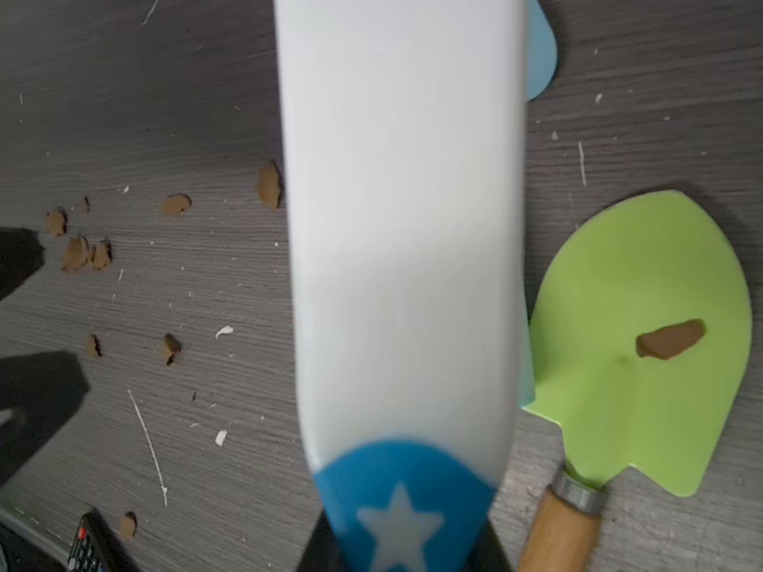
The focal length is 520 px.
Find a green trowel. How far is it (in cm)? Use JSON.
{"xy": [640, 322], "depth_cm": 19.1}
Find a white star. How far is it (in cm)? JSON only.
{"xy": [398, 527], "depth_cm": 6.9}
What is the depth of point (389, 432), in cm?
7.2
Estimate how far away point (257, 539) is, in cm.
30.1
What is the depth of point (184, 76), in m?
0.34
